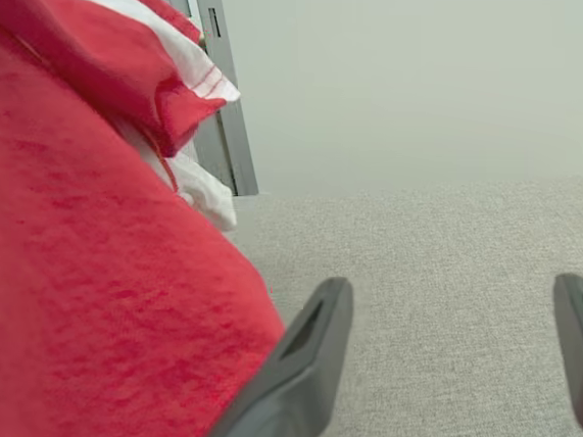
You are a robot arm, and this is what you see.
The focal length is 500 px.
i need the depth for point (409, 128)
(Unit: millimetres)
In camera coordinates, point (409, 128) has a depth of 756 millimetres.
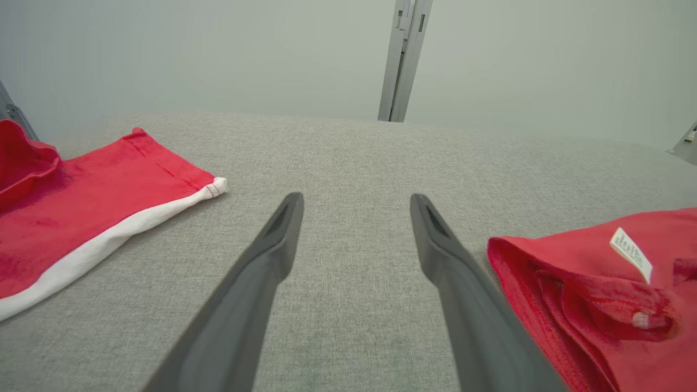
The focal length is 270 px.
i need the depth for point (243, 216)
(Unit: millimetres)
In camera coordinates, point (243, 216) has a depth of 221 millimetres.
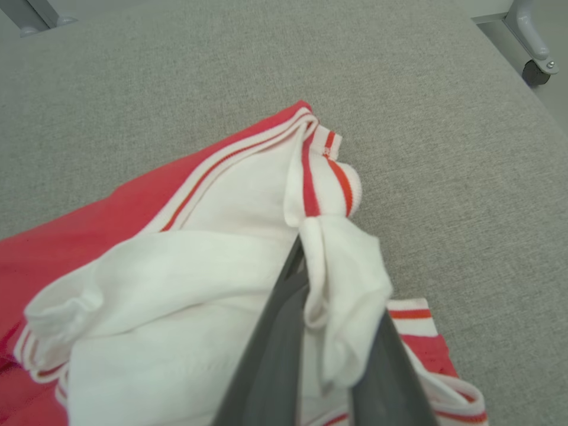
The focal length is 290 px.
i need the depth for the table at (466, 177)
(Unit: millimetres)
In camera coordinates, the table at (466, 177) has a depth of 169 millimetres.
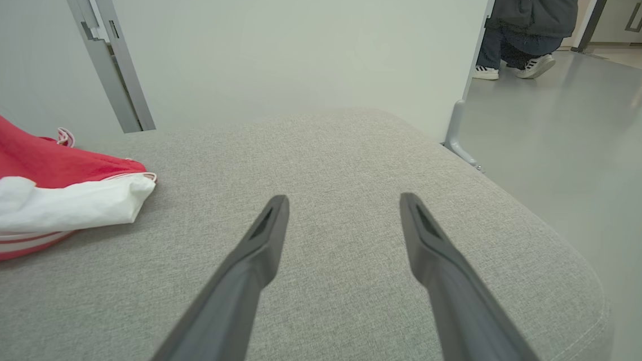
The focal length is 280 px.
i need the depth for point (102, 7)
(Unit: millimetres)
In camera coordinates, point (102, 7) has a depth of 571 millimetres.
